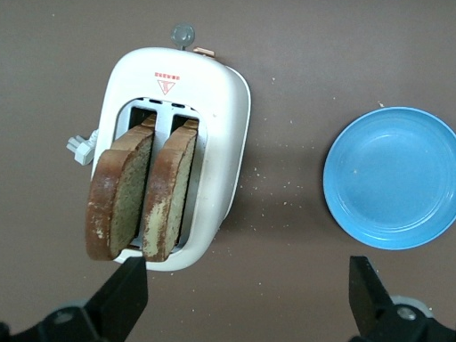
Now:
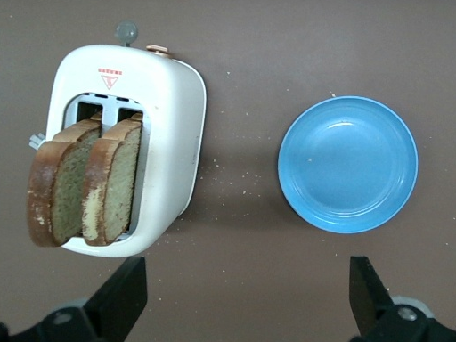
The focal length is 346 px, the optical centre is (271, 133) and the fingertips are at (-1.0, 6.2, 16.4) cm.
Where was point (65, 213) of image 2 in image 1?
[120, 225]
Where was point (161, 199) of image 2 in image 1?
[213, 212]
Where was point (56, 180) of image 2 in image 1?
[117, 191]
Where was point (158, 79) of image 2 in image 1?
[217, 86]
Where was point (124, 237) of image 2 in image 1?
[174, 250]
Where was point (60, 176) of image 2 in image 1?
[120, 187]
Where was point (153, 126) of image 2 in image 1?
[210, 135]
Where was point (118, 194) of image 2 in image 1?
[175, 207]
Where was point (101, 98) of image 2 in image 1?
[155, 103]
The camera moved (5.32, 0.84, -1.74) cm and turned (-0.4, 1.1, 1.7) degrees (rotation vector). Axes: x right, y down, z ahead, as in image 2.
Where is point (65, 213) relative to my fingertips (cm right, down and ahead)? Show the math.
Same point in image 1: (120, 225)
Lens distortion: small
With the camera's turn undone = (120, 225) rotated by (0.4, -1.1, -1.7) degrees = (115, 228)
Disparity in x = 115 − 65 = 50 px
Pixels from centre = 115 − 271 = -156 px
Depth = (focal length × move right − pixels from centre × move ahead) / disparity = (346 × 5.32 − (-156) × (-1.74)) / 50 = (1840.72 − 271.44) / 50 = 1569.28 / 50 = 31.4 cm
Right of the camera ≈ -18.9 cm
Down from the camera ≈ 7.4 cm
Offset = (right, down, depth) − fingertips = (-18.9, 7.4, 31.4) − (-1.0, 6.2, 16.4) = (-17.9, 1.2, 15.0) cm
Is that point where the fingertips would close? no
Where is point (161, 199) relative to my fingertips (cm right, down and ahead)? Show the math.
Same point in image 1: (213, 212)
Lens distortion: small
With the camera's turn undone = (213, 212) rotated by (0.4, -1.1, -1.7) degrees = (209, 212)
Disparity in x = 209 − 161 = 48 px
Pixels from centre = 209 − 271 = -62 px
Depth = (focal length × move right − pixels from centre × move ahead) / disparity = (346 × 5.32 − (-62) × (-1.74)) / 48 = (1840.72 − 107.88) / 48 = 1732.84 / 48 = 36.1 cm
Right of the camera = (x − centre x) × depth / focal length = (161 − 271) × 36.1 / 346 = -11.5 cm
Down from the camera = (y − centre y) × depth / focal length = (199 − 133) × 36.1 / 346 = 6.9 cm
Offset = (right, down, depth) − fingertips = (-11.5, 6.9, 36.1) − (-1.0, 6.2, 16.4) = (-10.5, 0.7, 19.7) cm
Is that point where the fingertips would close? no
